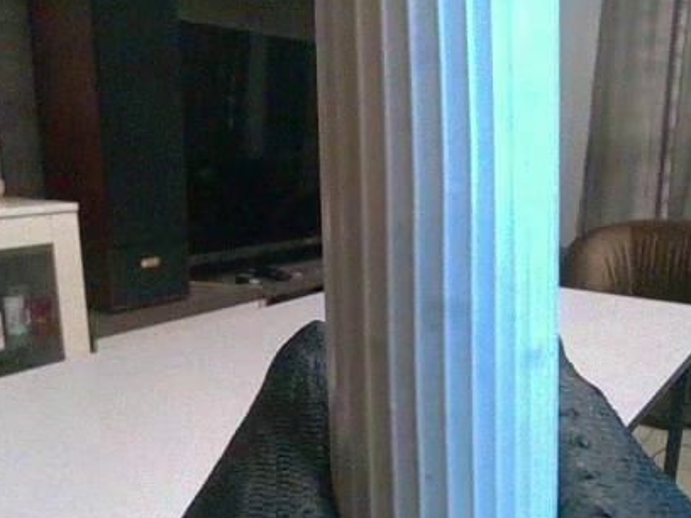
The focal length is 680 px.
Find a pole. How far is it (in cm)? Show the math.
Location: (436, 241)
Opposite edges: (326, 308), (556, 308)
Size in the image = 556 - 326 = 230 px
Actual size: about 2.1 cm
Distance = focal length * actual size / size in the image = 680 * 2.1 / 230 = 6.2 cm
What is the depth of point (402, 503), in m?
0.061
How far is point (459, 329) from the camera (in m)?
0.059
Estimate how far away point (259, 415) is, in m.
0.073
